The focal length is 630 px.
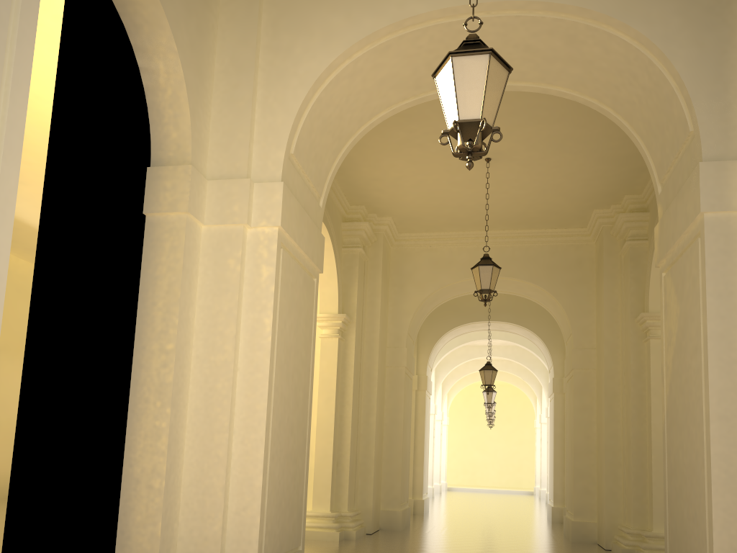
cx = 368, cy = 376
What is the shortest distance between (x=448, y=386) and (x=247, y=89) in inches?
1024

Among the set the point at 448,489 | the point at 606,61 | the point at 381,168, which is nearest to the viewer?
the point at 606,61

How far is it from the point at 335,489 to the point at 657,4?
9.19 m

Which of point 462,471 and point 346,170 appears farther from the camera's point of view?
point 462,471

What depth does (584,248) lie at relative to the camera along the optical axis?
537 inches

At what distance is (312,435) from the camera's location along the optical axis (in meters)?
12.4

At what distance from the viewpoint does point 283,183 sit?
581 centimetres

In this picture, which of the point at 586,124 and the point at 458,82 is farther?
the point at 586,124

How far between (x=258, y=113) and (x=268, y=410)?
112 inches

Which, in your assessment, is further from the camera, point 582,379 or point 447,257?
point 447,257

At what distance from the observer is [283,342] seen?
597 centimetres

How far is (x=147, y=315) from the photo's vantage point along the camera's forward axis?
5.47 m

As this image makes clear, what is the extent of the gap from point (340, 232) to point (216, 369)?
7622 mm

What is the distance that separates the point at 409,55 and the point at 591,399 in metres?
8.86

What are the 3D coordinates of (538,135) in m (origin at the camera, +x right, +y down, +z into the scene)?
(2.65, -3.75, 9.81)

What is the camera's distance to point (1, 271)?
256cm

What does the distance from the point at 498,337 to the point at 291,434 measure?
18191 millimetres

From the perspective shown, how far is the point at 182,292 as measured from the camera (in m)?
5.47

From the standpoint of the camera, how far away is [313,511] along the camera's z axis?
1182 centimetres

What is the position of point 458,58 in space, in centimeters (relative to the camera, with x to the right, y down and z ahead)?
(54, -192, 379)

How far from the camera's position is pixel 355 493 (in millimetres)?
12666

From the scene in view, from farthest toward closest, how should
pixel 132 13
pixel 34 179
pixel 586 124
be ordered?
pixel 34 179, pixel 586 124, pixel 132 13

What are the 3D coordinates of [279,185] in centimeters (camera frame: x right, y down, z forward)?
(-82, -176, 580)
